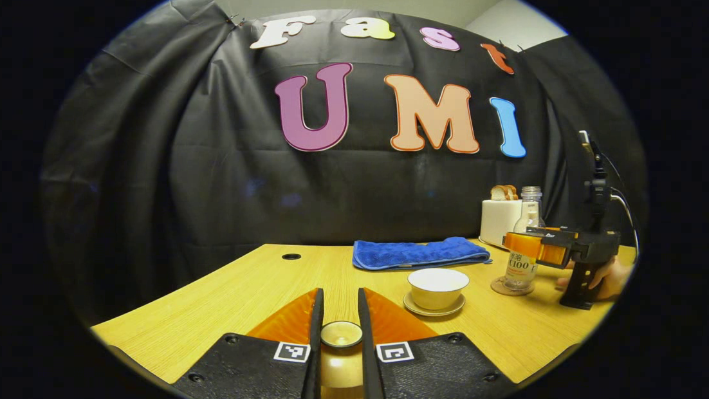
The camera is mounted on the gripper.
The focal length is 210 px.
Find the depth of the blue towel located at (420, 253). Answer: 42.7 centimeters, roughly.
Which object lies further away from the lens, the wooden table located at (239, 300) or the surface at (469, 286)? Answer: It would be the surface at (469, 286).
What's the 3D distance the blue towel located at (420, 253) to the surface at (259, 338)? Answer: Straight line: 41.2 centimeters.
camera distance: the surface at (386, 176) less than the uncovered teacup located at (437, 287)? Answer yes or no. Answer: No.
